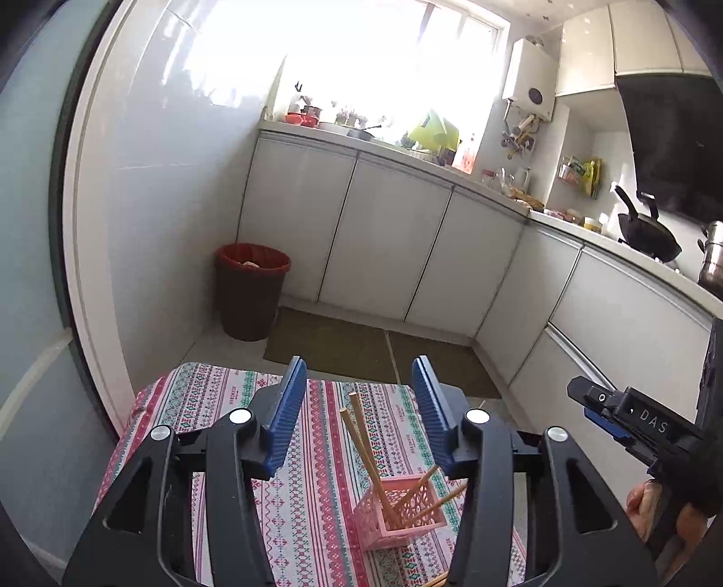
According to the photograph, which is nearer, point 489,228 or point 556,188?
point 489,228

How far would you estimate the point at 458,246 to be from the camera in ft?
3.670

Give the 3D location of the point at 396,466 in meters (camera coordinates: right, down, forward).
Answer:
(0.056, 0.277, 0.385)

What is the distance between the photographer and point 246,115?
71.0cm

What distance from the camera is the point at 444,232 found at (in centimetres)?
109.1

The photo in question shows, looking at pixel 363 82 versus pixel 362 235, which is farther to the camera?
pixel 363 82

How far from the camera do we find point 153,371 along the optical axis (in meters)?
0.550

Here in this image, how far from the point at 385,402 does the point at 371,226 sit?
73.4cm

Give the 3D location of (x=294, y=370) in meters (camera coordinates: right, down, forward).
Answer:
(-0.027, 0.030, 0.107)

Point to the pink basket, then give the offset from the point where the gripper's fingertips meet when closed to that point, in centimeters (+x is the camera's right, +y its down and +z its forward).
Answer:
(398,515), offset (4.2, 22.4, 11.8)

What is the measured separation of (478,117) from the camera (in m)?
1.379

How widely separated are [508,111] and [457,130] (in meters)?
0.500

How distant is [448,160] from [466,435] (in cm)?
166.5

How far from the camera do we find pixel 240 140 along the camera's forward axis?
75.2cm

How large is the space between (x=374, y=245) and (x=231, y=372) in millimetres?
785

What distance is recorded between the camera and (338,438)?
40.5 cm

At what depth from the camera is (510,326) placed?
107.5 centimetres

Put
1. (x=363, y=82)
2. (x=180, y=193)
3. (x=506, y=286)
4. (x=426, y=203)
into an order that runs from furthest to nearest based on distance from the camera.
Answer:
(x=363, y=82), (x=506, y=286), (x=426, y=203), (x=180, y=193)
